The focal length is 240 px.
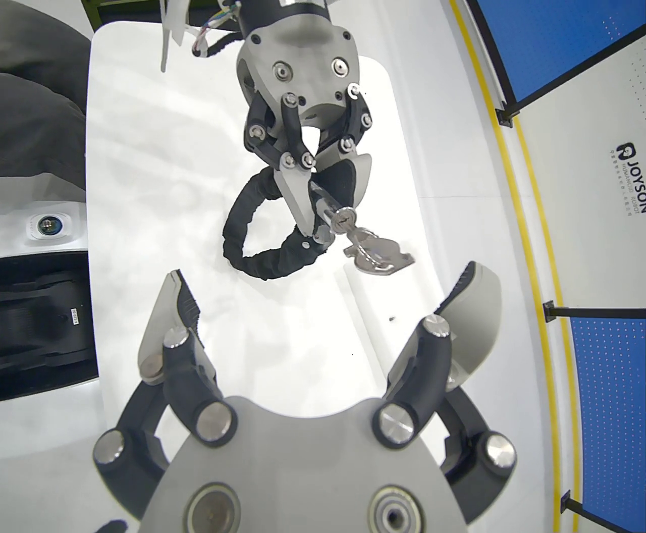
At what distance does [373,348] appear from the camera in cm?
44.5

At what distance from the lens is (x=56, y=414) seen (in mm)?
478

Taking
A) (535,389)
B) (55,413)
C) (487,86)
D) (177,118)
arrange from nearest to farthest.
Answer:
1. (177,118)
2. (55,413)
3. (535,389)
4. (487,86)

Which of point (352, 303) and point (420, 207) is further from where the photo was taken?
point (420, 207)

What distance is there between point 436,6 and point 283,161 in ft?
9.147

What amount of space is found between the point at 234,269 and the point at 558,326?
2.454 meters

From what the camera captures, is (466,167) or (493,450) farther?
(466,167)

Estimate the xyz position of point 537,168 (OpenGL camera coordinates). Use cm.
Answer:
(184.1, 73.3, -179.5)

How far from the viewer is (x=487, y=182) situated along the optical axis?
1609 millimetres

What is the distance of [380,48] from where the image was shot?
57.54 inches

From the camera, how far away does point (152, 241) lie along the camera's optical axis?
0.351m

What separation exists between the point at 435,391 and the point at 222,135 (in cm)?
46.3

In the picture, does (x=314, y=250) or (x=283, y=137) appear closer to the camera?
(x=283, y=137)

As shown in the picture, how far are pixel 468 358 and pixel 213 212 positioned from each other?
38.8cm

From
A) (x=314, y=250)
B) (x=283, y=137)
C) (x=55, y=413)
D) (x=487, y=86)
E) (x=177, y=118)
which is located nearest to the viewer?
(x=283, y=137)

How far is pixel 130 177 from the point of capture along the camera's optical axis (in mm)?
352

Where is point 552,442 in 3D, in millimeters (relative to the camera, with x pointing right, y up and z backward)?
(1749, -1317, -1508)

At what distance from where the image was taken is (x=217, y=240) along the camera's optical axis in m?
0.382

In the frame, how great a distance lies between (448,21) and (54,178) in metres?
2.780

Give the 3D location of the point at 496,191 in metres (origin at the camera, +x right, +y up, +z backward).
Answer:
(1.322, 0.486, -1.632)

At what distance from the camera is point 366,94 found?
529mm

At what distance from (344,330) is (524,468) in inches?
81.17

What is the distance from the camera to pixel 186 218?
1.219ft
